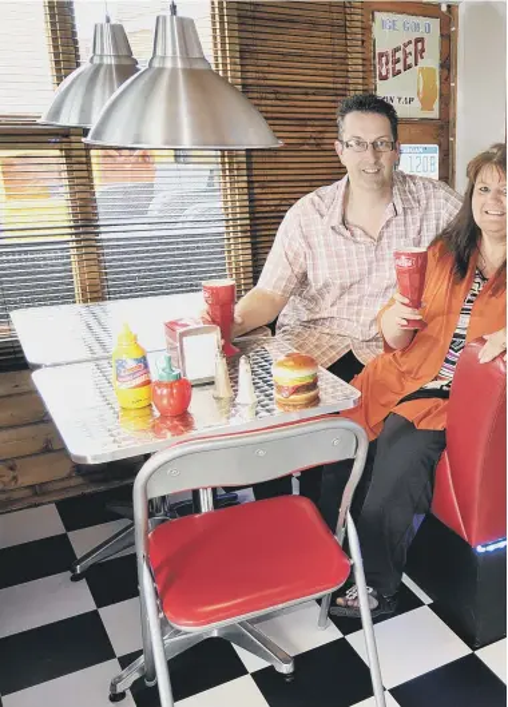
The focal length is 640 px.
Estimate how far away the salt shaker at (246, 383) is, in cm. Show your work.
Edge pixels: (246, 356), (244, 405)
True size ≈ 12.1 cm
Apparent size = √((246 - 244)² + (405 - 356)²) = 49 px
Distance from the camera = focal length · true size / apparent size = 640 · 12.1 / 49 = 158.0 cm
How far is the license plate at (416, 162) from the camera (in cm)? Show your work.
Edge pixels: (399, 162), (439, 161)
True size ≈ 21.3 cm
Apparent size = √((439 - 399)² + (162 - 161)²) = 40 px
Distance from the camera = focal length · true size / apparent size = 640 · 21.3 / 40 = 340.8 cm
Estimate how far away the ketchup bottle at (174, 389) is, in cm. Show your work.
Edge pixels: (167, 354), (167, 418)
True size ≈ 14.8 cm
Apparent size = 418 - 354 = 64 px
Distance from the camera = focal length · true size / apparent size = 640 · 14.8 / 64 = 148.0 cm
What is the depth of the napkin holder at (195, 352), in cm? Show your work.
Edge pixels: (192, 319), (192, 385)
True size ≈ 17.2 cm
Apparent size = 385 - 319 = 66 px
Distance from the camera = focal length · true size / apparent size = 640 · 17.2 / 66 = 166.8 cm
